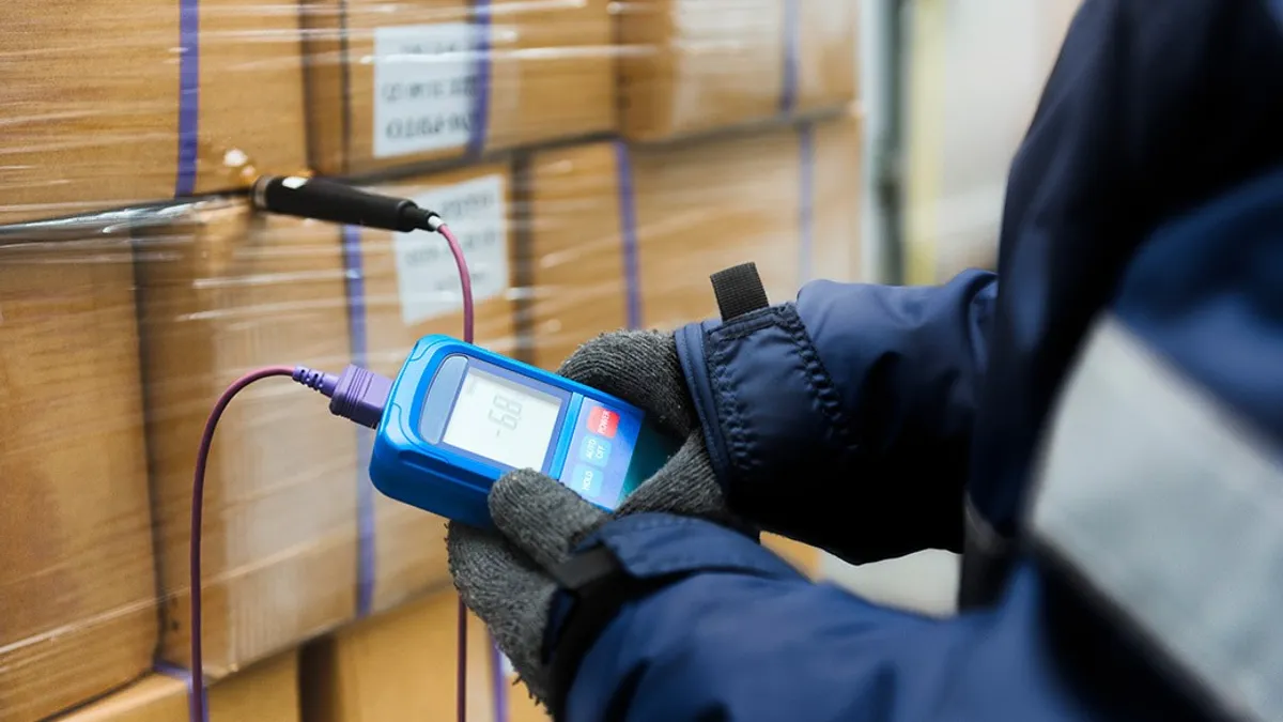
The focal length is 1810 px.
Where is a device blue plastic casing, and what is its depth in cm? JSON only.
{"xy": [473, 472], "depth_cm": 93.3}
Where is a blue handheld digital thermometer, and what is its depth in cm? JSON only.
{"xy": [503, 433], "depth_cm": 96.8}
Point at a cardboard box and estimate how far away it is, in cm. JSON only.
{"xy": [258, 440], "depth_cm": 112.6}
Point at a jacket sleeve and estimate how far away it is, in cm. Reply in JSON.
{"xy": [847, 410], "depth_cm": 97.9}
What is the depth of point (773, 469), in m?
0.968
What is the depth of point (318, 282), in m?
1.151
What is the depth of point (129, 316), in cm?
106.1
